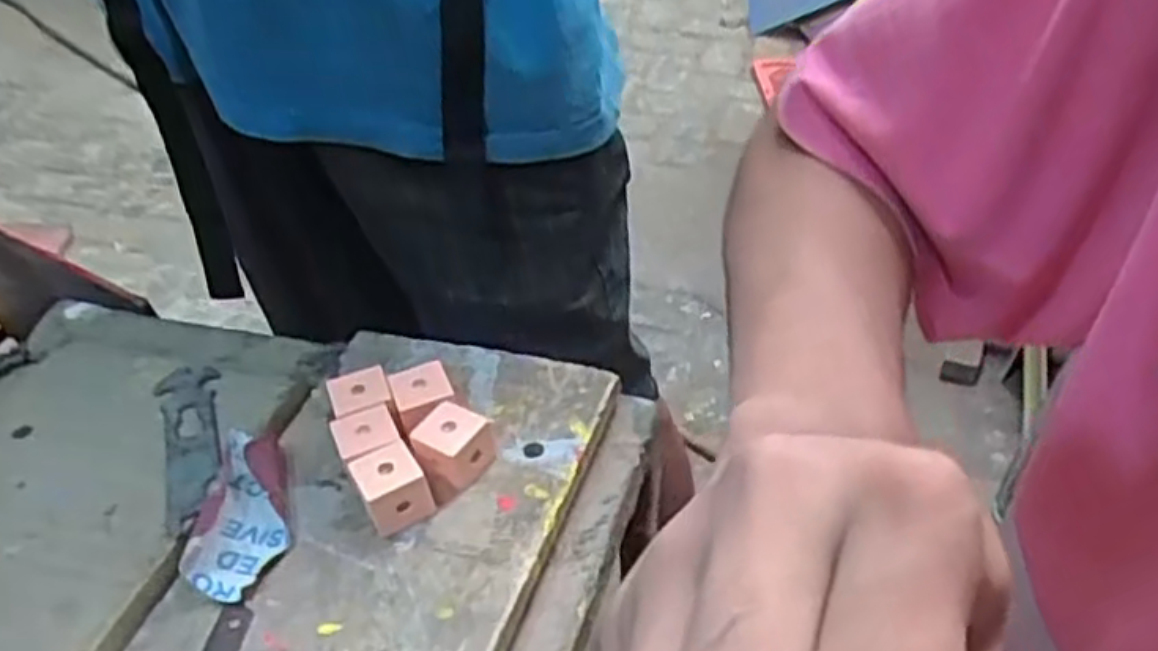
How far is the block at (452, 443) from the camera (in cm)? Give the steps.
Opposite edges: (426, 478), (487, 418)
True size ≈ 4.6 cm
Size in the image = √((487 − 426)² + (478 − 418)²) = 86 px
Focal length ≈ 960 px
Distance = focal length × true size ÷ size in the image = 960 × 4.6 ÷ 86 = 51.3 cm
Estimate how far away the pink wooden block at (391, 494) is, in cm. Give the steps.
Opposite edges: (374, 450), (411, 526)
True size ≈ 4.4 cm
Size in the image = √((411 − 374)² + (526 − 450)²) = 85 px
Distance = focal length × true size ÷ size in the image = 960 × 4.4 ÷ 85 = 49.7 cm
